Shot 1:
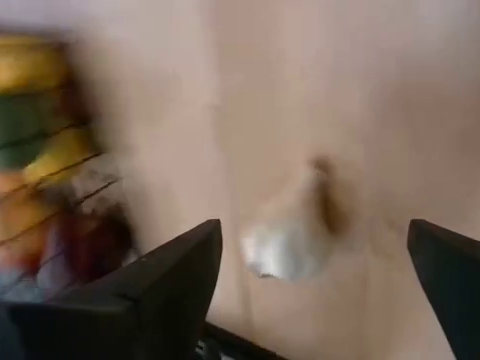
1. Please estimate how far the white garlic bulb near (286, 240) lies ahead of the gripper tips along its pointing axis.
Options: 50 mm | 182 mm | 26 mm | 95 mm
50 mm
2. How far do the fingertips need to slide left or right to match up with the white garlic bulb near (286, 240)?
10 mm to the left.
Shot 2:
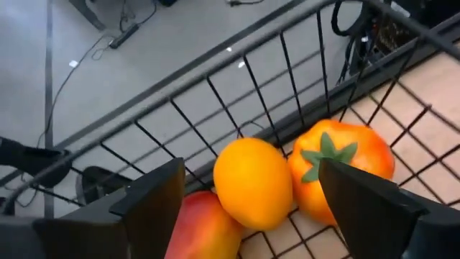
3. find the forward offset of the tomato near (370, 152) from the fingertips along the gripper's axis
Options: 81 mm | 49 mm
49 mm
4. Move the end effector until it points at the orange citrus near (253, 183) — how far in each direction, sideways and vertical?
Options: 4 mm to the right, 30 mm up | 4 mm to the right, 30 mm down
4 mm to the right, 30 mm down
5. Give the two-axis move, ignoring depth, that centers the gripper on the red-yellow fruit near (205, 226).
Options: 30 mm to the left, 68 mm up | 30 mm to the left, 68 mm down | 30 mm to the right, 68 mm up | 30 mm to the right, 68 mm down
30 mm to the left, 68 mm down
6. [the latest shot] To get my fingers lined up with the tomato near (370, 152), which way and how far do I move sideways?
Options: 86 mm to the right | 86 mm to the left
86 mm to the right
